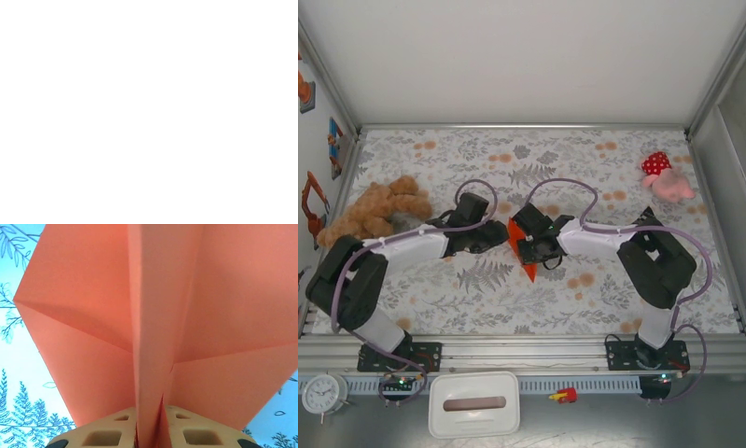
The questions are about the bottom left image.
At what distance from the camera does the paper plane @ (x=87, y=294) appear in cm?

approx. 8.5cm

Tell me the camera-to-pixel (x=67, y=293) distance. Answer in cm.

approx. 8.5cm

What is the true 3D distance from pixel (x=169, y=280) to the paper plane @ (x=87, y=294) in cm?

approx. 3.5cm

